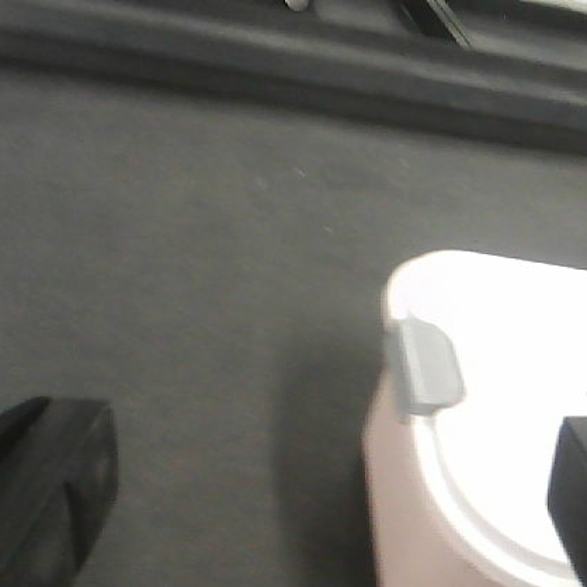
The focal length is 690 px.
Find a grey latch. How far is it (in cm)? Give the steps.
Pixel: (421, 361)
Opposite edges: (391, 373), (456, 356)
Apparent size = √((456 − 391)² + (373 − 356)²) = 67 px
Actual size ≈ 3.6 cm
Distance = focal length × actual size ÷ apparent size = 690 × 3.6 ÷ 67 = 37.1 cm
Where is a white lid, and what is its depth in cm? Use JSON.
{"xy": [556, 343], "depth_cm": 40.4}
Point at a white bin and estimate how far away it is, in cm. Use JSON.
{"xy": [518, 344], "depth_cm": 39.7}
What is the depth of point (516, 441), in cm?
34.0
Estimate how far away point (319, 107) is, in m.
0.945
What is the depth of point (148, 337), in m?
0.565
